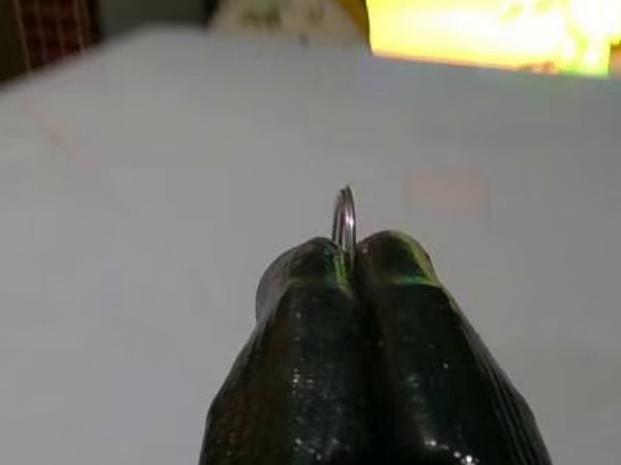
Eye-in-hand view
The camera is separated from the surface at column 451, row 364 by 6.4 centimeters.
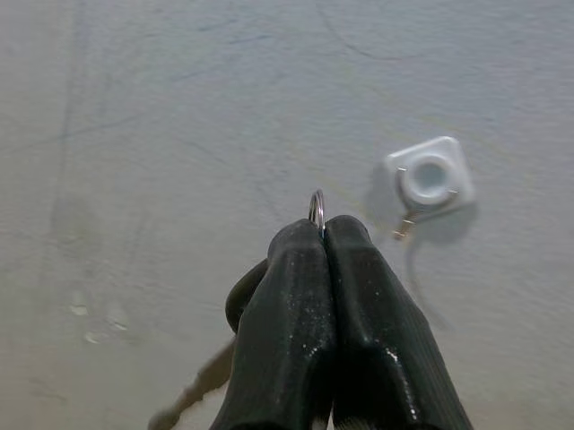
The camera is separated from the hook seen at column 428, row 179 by 21.0 centimeters.
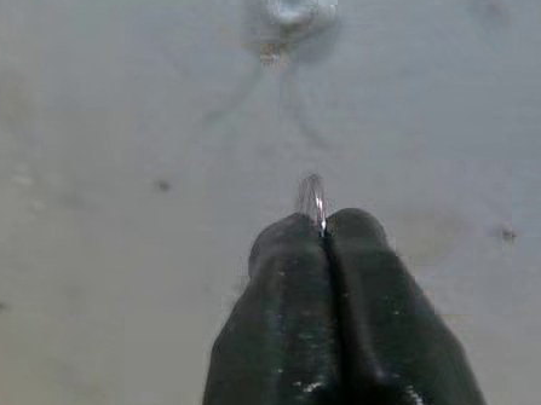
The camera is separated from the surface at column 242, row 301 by 6.9 centimeters.
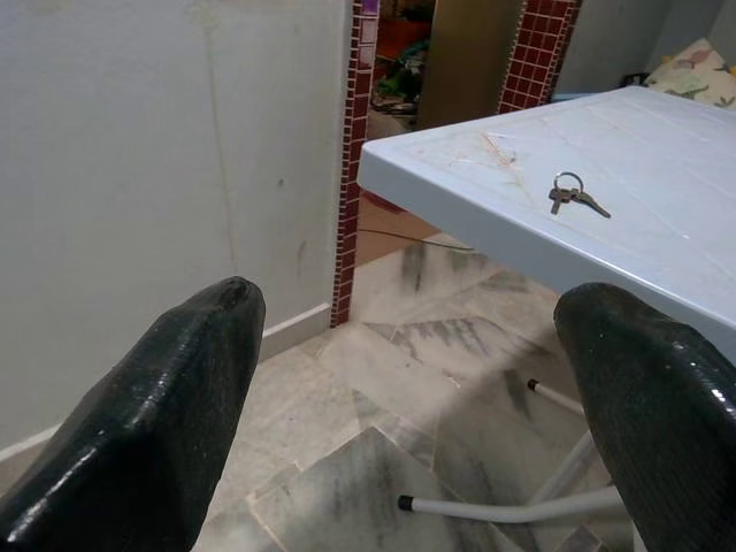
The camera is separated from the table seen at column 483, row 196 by 40.6 centimeters.
